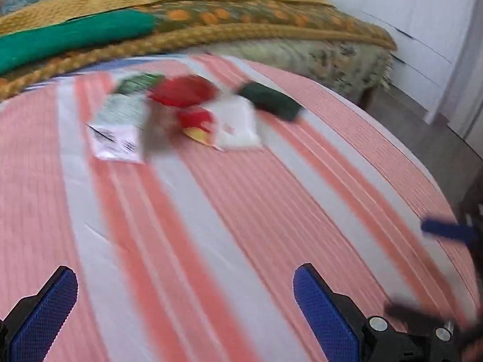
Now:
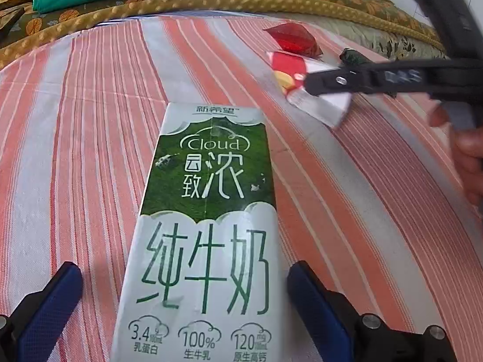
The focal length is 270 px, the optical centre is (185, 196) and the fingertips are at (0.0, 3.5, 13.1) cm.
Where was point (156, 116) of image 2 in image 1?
[57, 195]
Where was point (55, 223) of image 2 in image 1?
out of view
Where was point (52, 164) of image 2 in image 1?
out of view
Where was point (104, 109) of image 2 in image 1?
[17, 187]
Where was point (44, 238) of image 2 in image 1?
out of view
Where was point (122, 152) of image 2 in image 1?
[27, 228]
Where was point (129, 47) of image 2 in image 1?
[42, 117]
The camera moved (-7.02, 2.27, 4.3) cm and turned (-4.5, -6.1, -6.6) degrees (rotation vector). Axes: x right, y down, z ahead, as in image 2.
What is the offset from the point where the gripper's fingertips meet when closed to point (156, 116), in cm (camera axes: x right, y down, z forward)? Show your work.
Same point in image 1: (57, 195)
Lens distortion: too large to triangulate
Estimated depth ≈ 18.1 cm
Right of the camera ≈ -2.0 cm
Down from the camera ≈ -5.6 cm
Offset = (right, down, depth) - fingertips = (-2.0, -5.6, 18.1) - (0.0, 3.5, 13.1) = (-2.0, -9.1, 5.0) cm
Between the fingers? no
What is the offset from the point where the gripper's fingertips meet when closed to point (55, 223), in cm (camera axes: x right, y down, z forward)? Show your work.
Same point in image 1: out of view, so can't triangulate
Estimated depth ≈ 13.0 cm
Right of the camera ≈ -6.9 cm
Down from the camera ≈ 1.4 cm
Offset = (right, down, depth) - fingertips = (-6.9, 1.4, 13.0) - (0.0, 3.5, 13.1) = (-6.9, -2.1, -0.1) cm
Between the fingers? no
